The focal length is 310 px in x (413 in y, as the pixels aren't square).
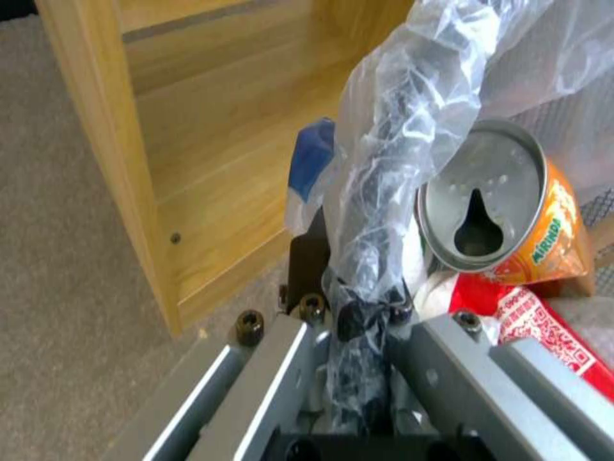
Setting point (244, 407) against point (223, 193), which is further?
point (223, 193)

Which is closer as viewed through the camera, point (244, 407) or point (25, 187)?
point (244, 407)

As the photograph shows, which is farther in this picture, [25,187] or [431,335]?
[25,187]

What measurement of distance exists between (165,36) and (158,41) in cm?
1.6

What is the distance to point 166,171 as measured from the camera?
47.2 cm

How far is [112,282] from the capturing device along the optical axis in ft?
1.569

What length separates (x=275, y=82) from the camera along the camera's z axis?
0.612m

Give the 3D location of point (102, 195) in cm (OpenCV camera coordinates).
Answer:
(-34.5, -4.6, 52.9)

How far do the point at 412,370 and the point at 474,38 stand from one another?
0.292 feet

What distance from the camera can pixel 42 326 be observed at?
432 millimetres

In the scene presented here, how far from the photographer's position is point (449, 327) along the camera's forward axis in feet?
0.282

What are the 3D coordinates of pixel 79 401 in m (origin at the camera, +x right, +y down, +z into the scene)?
(-0.299, 0.169, 0.410)

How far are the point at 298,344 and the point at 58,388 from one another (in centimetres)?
47.7

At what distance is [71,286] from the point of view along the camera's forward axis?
0.462 metres

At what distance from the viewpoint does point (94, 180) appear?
0.536 meters

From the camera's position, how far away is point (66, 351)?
42.8cm

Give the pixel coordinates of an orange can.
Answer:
(512, 218)

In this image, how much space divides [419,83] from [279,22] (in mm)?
670
